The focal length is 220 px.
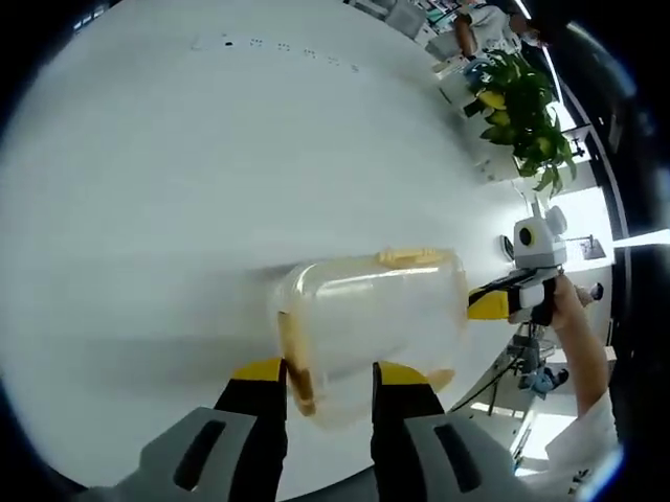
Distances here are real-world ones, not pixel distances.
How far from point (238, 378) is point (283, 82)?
295 mm

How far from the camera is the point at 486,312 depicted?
0.175 metres

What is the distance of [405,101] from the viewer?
0.327 meters

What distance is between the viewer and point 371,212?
23.7 cm

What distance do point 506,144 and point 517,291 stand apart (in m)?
0.365

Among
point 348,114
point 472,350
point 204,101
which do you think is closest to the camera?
point 204,101

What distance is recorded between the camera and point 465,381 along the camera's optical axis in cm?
30.9

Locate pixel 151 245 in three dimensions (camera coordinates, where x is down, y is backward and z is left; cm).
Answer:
(-1.0, -12.8, 13.9)

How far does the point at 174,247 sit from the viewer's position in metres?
0.138

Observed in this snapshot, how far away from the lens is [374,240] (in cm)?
23.4

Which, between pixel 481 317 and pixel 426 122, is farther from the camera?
pixel 426 122

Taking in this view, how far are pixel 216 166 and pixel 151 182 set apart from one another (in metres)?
0.061

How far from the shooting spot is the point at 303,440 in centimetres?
16.3

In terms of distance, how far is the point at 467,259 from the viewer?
1.116 feet

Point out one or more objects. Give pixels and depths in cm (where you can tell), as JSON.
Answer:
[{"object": "clear plastic food container", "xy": [373, 319]}, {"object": "white table", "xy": [209, 178], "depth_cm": 15.7}, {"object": "potted plant", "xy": [523, 105]}]

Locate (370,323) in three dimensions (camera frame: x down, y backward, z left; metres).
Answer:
(0.064, -0.208, -0.037)

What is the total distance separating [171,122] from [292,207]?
0.505 feet

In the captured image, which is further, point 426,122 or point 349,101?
point 426,122
